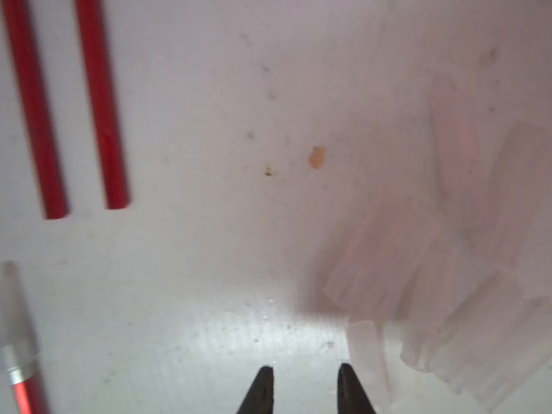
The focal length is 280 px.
Input: Is the spot at pixel <191, 108> more distant from the camera than 20 cm?
1) No
2) Yes
Output: 1)
Input: Give me the range from the camera to the spot at pixel <521, 405>.
1) 17 cm
2) 10 cm
Output: 2)
Input: The spot at pixel <103, 68> closer than 18 cm to the lens?
1) No
2) Yes
Output: 2)
Input: What is the distance between the camera and the spot at pixel <225, 305>?
1) 4 cm
2) 13 cm
3) 7 cm
4) 24 cm
Output: 2)
